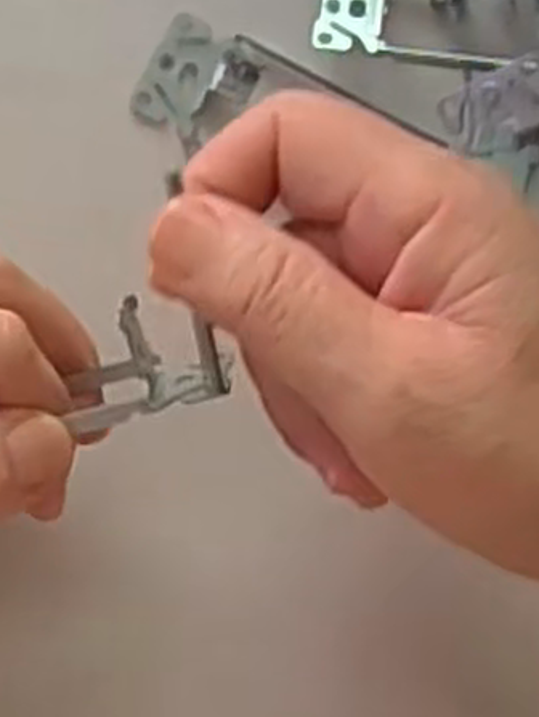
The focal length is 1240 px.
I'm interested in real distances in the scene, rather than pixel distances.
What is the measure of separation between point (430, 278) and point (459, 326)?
13mm

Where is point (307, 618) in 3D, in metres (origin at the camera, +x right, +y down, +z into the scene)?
(0.010, 0.072, 0.347)

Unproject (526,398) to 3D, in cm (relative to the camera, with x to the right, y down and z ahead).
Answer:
(5.1, 0.8, 24.8)

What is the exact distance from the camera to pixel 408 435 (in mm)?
247

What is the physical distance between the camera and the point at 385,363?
247 mm

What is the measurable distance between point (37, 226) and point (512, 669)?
0.593 ft

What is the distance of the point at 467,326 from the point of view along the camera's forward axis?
9.91 inches

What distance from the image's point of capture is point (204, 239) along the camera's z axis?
0.261 m

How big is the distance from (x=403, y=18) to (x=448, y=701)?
19.8cm

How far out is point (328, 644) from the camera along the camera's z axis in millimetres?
347

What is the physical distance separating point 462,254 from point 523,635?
5.41 inches

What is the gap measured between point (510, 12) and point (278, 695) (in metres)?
0.211

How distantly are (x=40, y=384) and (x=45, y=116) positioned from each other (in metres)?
0.108

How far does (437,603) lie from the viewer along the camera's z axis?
34.5cm

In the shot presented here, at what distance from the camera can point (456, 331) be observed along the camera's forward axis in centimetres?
25.2

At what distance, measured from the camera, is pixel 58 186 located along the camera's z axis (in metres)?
0.351

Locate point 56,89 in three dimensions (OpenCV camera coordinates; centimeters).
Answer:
(-6.2, -7.8, 35.4)

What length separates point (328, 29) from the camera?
0.354 m
